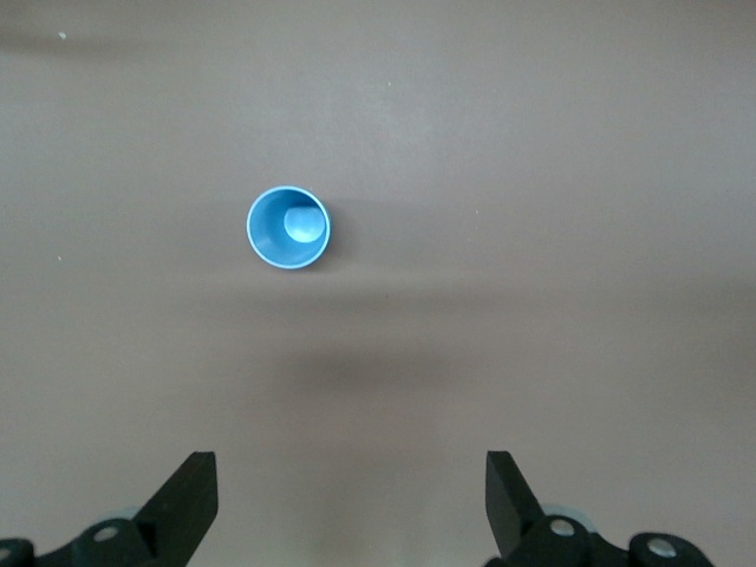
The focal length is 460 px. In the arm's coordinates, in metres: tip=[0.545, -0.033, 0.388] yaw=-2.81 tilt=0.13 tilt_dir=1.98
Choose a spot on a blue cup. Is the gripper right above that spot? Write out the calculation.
Blue cup: at (287, 221)
Where the gripper would land: (369, 269)
Offset right in the picture ≈ -0.095 m
Offset up in the picture ≈ 0.060 m
Picture right, in the arm's axes = (cos(yaw), sin(yaw)) = (cos(-2.81), sin(-2.81)) = (-0.946, -0.326)
Picture up, in the arm's axes = (-sin(yaw), cos(yaw)) = (0.326, -0.946)
Move = offset right × picture right + offset up × picture up = -0.095 × (-0.946, -0.326) + 0.060 × (0.326, -0.946) = (0.109, -0.026) m
New position = tip + move = (0.545, -0.033) + (0.109, -0.026) = (0.654, -0.059) m
Distance to move = √(0.109² + (-0.026)²) = 0.112 m
Lined up (within 0.02 m)? 0.112 ≥ 0.02, so no
